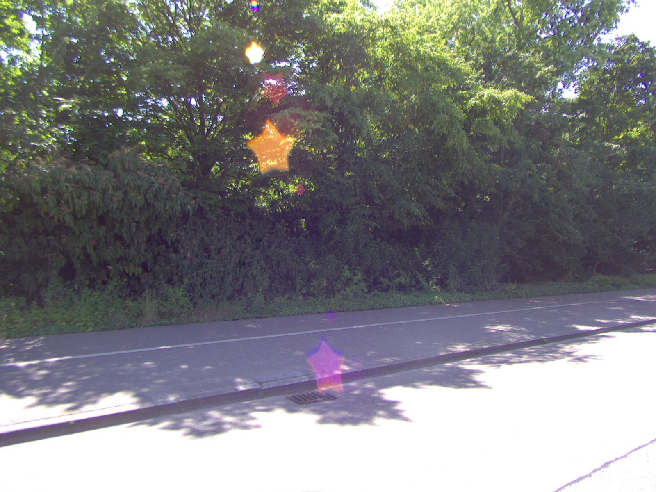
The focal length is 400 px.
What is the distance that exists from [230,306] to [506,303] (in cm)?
818

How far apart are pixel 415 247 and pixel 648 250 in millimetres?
18039

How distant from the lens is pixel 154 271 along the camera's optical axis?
10.1m

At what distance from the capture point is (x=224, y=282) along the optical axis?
395 inches

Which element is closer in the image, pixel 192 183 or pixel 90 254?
pixel 90 254

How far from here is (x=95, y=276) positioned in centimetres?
996

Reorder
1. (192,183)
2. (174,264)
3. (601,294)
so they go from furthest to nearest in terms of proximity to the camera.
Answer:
(601,294)
(192,183)
(174,264)

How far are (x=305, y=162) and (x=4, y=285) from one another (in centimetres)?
785

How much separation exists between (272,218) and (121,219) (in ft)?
20.2

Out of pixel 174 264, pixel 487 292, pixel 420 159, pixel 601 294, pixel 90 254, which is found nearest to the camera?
pixel 90 254

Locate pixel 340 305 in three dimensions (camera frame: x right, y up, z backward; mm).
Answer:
(315, -1528, -10744)

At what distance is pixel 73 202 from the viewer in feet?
24.9

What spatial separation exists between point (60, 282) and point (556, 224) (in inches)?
728

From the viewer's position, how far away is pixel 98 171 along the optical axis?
8.08 meters

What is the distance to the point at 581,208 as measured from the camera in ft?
68.8

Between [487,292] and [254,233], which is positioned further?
[487,292]

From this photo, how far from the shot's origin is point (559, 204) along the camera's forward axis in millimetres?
19844

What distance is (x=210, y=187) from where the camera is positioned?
1138 centimetres

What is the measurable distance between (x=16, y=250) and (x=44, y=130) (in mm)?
2578

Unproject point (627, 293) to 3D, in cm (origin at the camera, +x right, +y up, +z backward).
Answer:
(1141, -174, -1575)

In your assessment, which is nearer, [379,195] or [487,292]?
[379,195]

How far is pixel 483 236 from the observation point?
1526 centimetres

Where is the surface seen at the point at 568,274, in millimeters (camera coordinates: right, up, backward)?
(11316, -1311, -19416)
